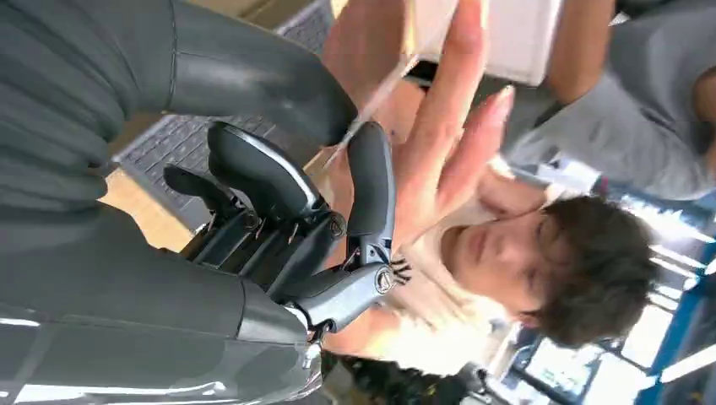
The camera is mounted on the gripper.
**Question:** What's the range from the camera to pixel x=597, y=302?
**Answer:** Around 0.437 metres.

**Question:** So how far away from us is pixel x=611, y=96 in this picture?
**Answer:** Estimated at 0.638 metres.

**Question:** Where along the depth axis is pixel x=619, y=298, counting from the camera?
**Answer:** Roughly 0.431 metres.

**Question:** What distance separates pixel x=538, y=32 from the camera?
**Answer:** I'd estimate 0.586 metres.

**Question:** Of pixel x=583, y=311 and pixel x=648, y=125, which has the smaller depth?
**Answer:** Pixel x=583, y=311 sits closer.

**Question:** What is the depth value of pixel x=599, y=45?
**Answer:** 0.598 metres.

**Question:** Can you estimate how far pixel x=648, y=125 is from pixel x=583, y=311?
**Answer:** About 0.389 metres apart.

